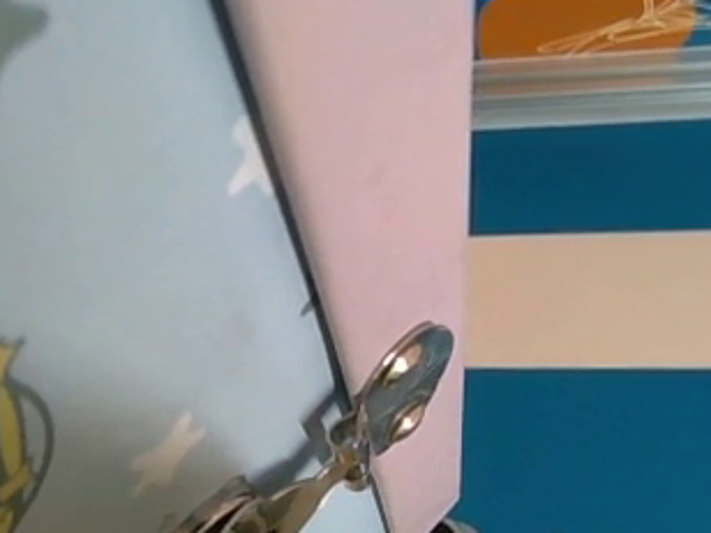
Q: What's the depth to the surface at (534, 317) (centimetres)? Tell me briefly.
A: It's about 71.6 cm away.
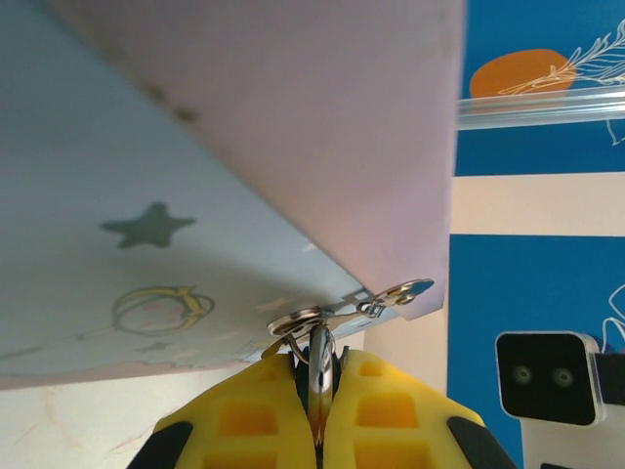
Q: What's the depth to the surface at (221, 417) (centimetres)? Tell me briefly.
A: It's about 6.5 cm away.
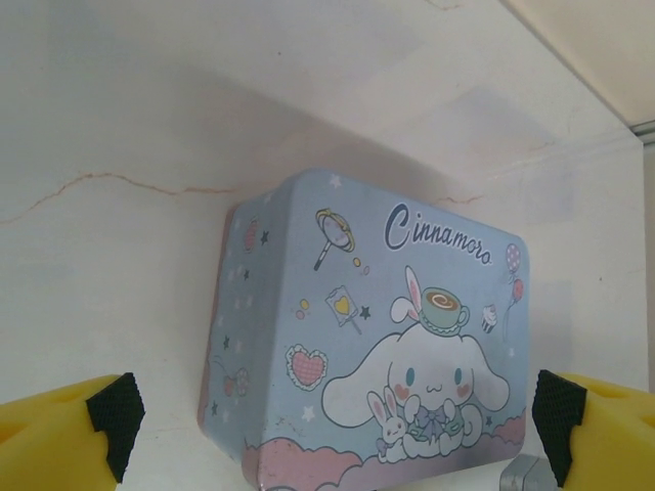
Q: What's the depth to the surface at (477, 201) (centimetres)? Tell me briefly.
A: It's about 35.2 cm away.
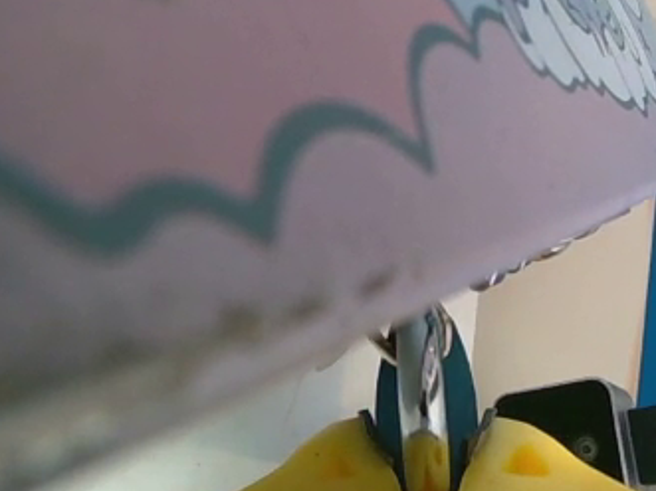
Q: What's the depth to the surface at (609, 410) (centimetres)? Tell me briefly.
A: It's about 23.4 cm away.
